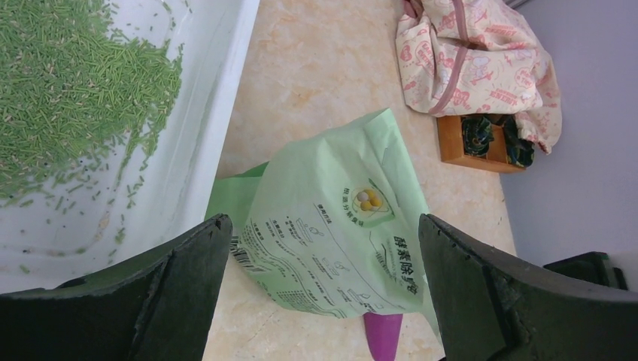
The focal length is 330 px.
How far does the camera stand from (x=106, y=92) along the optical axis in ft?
1.10

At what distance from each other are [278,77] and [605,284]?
16.59 inches

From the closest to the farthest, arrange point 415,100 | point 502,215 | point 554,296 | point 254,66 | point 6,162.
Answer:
point 554,296 → point 6,162 → point 254,66 → point 415,100 → point 502,215

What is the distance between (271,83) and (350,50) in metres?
0.18

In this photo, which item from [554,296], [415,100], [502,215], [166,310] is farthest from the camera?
[502,215]

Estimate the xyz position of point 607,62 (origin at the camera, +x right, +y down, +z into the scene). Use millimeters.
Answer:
(593, -247, 672)

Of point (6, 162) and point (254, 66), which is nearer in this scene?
point (6, 162)

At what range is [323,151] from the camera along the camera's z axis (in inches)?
9.14

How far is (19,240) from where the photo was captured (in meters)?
0.28

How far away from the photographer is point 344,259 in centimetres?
25.6

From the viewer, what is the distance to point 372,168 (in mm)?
215

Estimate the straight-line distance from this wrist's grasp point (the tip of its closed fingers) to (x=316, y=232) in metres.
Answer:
0.11

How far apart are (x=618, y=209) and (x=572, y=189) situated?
0.09 metres

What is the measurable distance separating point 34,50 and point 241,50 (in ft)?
0.69

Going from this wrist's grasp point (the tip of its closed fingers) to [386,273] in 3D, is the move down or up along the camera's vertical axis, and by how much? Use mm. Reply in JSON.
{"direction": "down", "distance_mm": 50}

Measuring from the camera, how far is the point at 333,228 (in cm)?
24.4

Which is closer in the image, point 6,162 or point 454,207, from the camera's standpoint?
point 6,162

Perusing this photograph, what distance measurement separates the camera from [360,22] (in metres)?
0.60

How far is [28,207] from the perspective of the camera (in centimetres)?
28.8

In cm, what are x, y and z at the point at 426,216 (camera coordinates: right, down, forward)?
(4.4, 1.6, 13.9)

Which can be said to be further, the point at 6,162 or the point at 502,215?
the point at 502,215

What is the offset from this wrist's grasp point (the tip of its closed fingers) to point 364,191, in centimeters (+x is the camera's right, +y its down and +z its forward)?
(2.8, -1.2, 7.8)

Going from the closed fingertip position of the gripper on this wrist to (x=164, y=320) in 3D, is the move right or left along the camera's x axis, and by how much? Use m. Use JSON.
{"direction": "left", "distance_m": 0.044}

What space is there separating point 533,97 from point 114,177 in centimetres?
69.6

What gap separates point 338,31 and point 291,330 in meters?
0.48

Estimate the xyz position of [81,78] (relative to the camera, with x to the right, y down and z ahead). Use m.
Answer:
(-0.245, -0.103, 0.324)

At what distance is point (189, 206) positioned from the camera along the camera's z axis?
0.23 m
